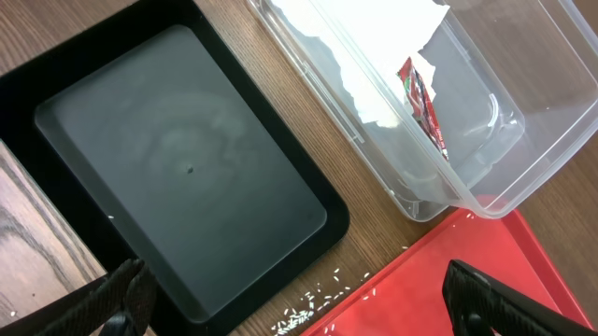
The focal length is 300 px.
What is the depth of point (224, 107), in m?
0.30
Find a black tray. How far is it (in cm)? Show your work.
Pixel: (192, 189)
Endpoints: (71, 39), (276, 291)
Span in pixels = √((276 − 71)² + (291 − 39)²) = 325 px
Actual span ≈ 29.1 cm
Depth = focal length × actual span / span in pixels = 300 × 29.1 / 325 = 26.9 cm
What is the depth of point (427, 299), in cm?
32.1
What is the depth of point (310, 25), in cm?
30.5
